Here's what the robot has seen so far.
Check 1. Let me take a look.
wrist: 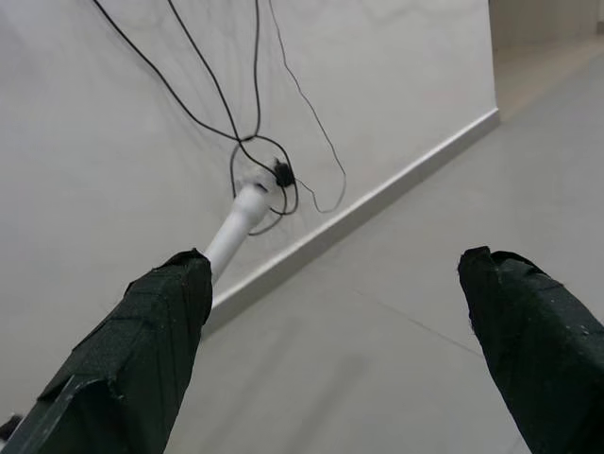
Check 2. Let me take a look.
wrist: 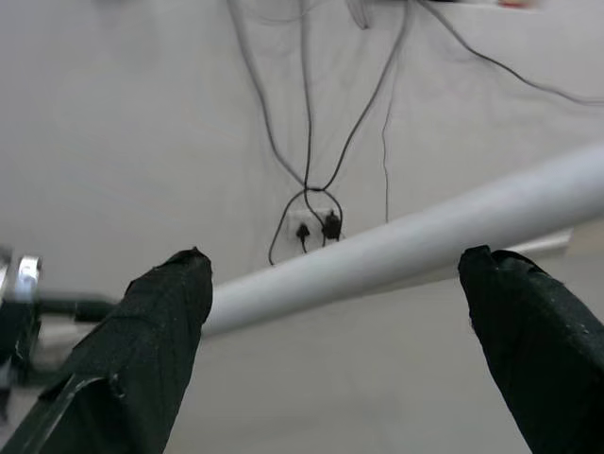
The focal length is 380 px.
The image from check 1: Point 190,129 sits 83 centimeters from the camera.
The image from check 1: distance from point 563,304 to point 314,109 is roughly 97 centimeters
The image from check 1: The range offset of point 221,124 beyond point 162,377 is 79 centimeters.
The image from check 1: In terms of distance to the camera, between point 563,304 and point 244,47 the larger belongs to point 244,47.
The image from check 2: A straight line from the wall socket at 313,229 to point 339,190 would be 12 centimeters long.
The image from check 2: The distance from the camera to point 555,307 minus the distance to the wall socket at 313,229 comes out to -88 centimeters.
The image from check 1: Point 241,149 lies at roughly 90 centimeters from the camera.
